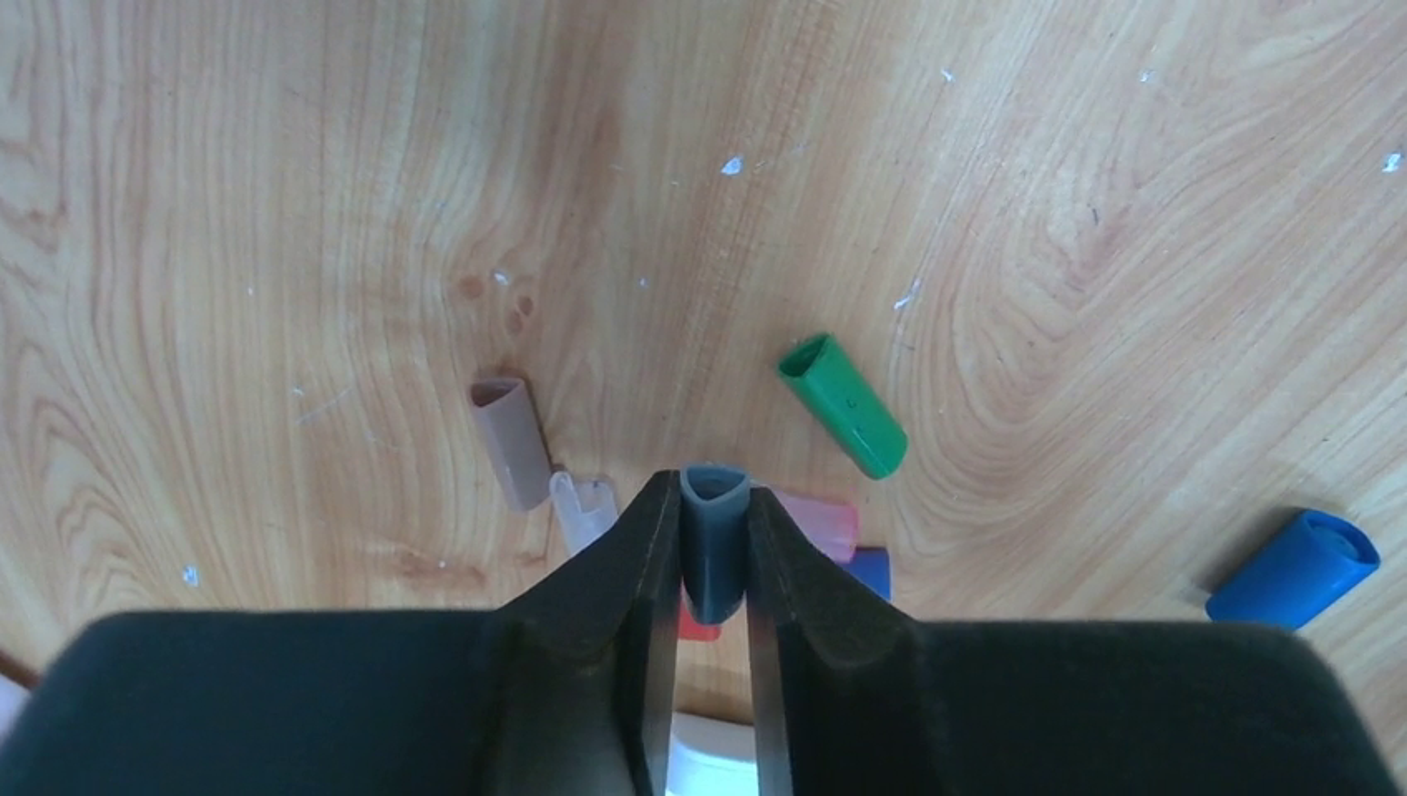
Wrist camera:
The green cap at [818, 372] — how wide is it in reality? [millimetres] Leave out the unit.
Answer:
12
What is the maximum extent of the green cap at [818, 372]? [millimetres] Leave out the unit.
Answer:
31
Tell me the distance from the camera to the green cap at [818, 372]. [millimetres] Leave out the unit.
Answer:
133
